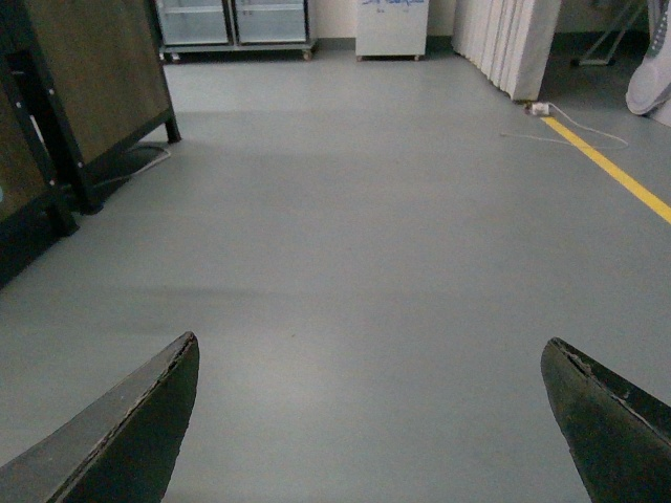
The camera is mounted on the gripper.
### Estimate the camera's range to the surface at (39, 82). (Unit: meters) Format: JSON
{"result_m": 1.082}

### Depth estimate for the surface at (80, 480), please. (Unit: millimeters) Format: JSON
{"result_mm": 60}

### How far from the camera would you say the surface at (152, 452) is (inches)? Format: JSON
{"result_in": 3.1}

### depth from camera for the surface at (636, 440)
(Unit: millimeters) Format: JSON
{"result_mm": 72}

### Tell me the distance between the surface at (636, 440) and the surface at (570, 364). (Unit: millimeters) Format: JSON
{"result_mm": 19}

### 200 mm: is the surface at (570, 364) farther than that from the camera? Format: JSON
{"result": false}

